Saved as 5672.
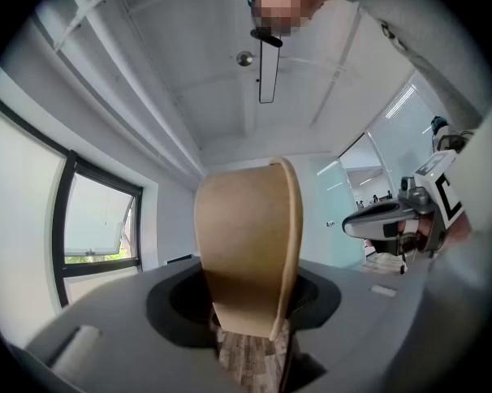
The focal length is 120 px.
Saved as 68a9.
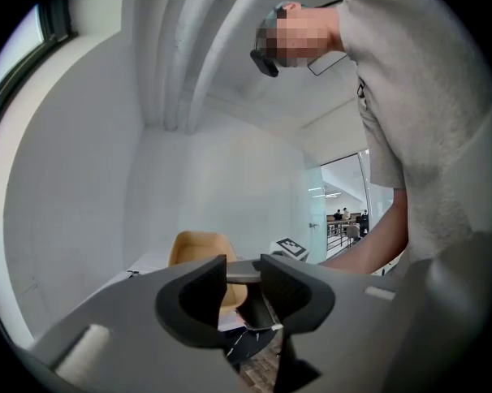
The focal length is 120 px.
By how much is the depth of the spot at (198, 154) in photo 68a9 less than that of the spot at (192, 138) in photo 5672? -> 1.11 m
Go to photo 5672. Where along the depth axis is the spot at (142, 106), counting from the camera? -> Roughly 0.63 m
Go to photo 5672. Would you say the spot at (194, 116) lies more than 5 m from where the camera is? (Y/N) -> N
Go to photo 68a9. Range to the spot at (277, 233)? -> Roughly 1.56 m
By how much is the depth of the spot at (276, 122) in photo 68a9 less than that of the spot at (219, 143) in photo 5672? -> 0.44 m
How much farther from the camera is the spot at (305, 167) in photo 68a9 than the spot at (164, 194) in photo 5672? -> 0.72 m
